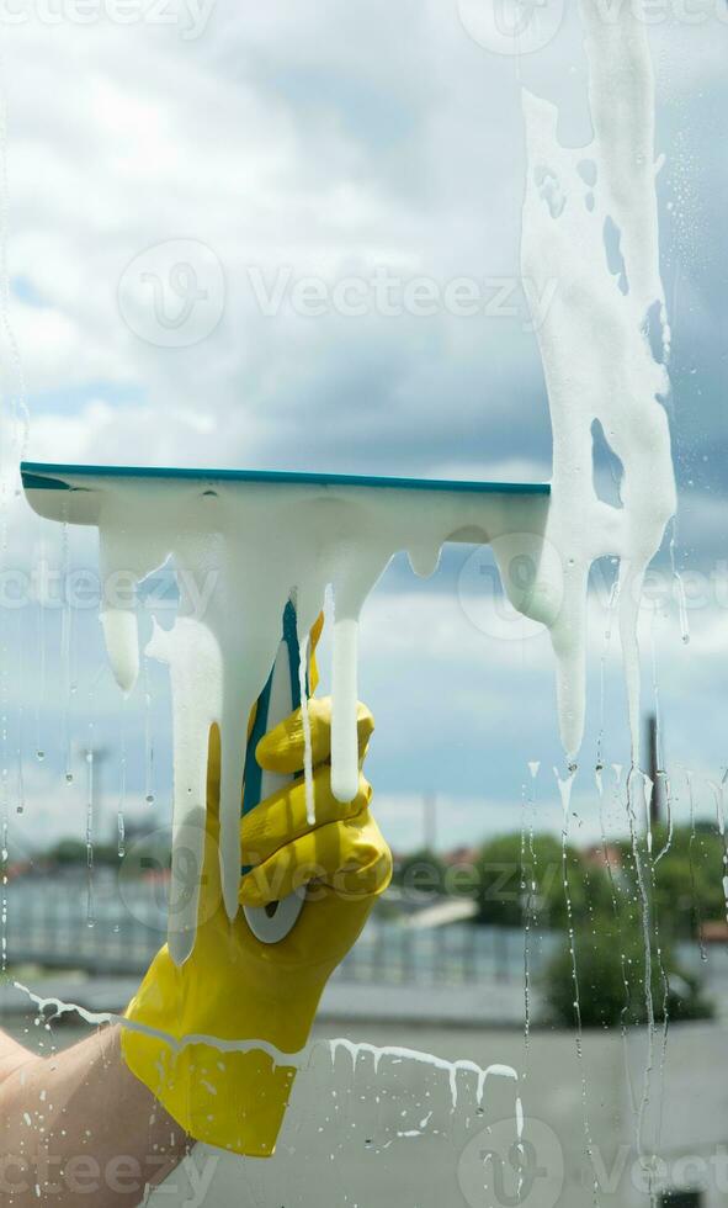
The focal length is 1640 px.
<question>What distance is the teal squeegee handle near [270, 782] from the camera at, in mm? Answer in a sentence.</question>
<answer>The camera is separated from the teal squeegee handle near [270, 782] by 755 mm.</answer>
<question>Is the squeegee near [261, 610] small enough across to fit a 500 mm opening? Return a boolean.</question>
<answer>true</answer>
<question>Tell me the distance from the camera to the squeegee near [261, 610]. (Unit: mm) Answer in a sentence.</question>
<answer>The depth of the squeegee near [261, 610] is 755 mm.</answer>
<question>Checking: how far is the yellow rubber glove near [251, 965] from my camera right now, in mm? Answer in a sentence.</question>
<answer>The scene depth at the yellow rubber glove near [251, 965] is 754 mm.</answer>
